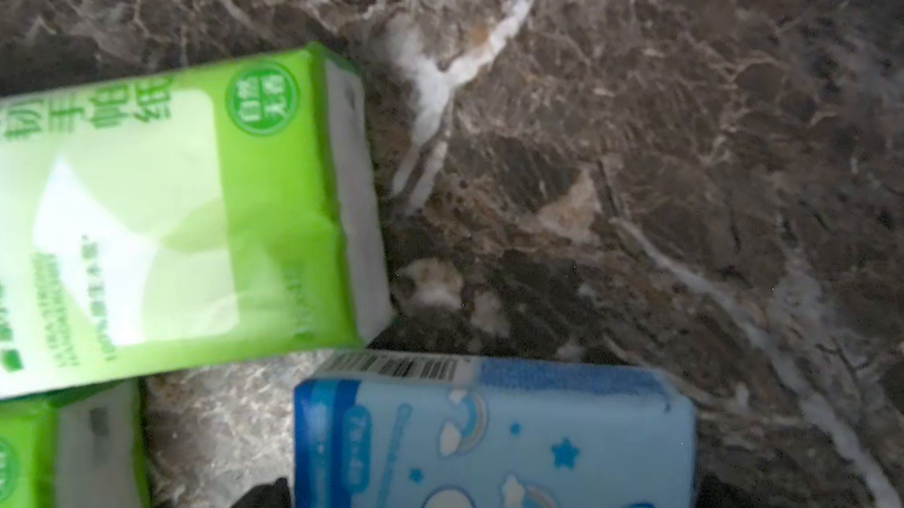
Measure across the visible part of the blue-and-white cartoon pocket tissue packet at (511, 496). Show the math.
Actual size: about 6.8 cm
Endpoints: (295, 496), (691, 496)
Size in the image = 691 - 295 = 396 px
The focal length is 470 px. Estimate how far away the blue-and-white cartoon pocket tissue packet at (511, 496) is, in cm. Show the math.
Distance = focal length * actual size / size in the image = 470 * 6.8 / 396 = 8.1 cm
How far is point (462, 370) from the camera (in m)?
0.092
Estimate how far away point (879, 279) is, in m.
0.103
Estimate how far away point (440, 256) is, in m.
0.107
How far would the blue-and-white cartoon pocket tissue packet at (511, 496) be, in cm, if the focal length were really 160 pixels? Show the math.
Distance = focal length * actual size / size in the image = 160 * 6.8 / 396 = 2.7 cm
